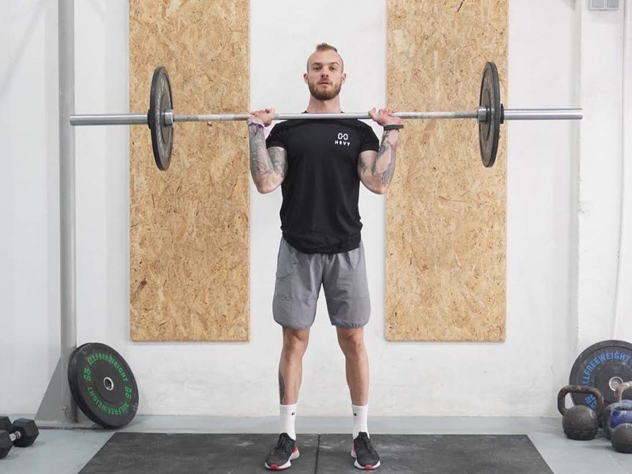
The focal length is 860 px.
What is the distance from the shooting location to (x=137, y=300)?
3.82 m

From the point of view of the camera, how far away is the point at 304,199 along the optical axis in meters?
3.07

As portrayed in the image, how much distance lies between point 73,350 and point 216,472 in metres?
1.02

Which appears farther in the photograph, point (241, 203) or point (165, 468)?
point (241, 203)

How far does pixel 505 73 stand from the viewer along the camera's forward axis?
375 cm

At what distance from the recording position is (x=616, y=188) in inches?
147

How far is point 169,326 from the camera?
382 cm

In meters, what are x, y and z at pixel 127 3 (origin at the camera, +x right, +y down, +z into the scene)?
(-0.83, -1.03, 3.78)

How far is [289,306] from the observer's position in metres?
3.09

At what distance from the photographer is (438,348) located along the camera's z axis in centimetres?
381

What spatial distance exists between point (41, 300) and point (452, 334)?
1832mm

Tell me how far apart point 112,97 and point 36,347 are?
1.17 meters

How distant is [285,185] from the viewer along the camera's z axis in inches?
123

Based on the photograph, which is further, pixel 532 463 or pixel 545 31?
pixel 545 31

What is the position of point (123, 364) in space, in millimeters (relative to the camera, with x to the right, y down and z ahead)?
(-835, 554, 3724)

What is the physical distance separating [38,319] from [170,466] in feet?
3.83

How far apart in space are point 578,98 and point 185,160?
172cm

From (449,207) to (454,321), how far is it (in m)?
0.50

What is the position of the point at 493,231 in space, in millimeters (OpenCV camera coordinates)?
(773, -23, 3768)

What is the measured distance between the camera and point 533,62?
3756 mm
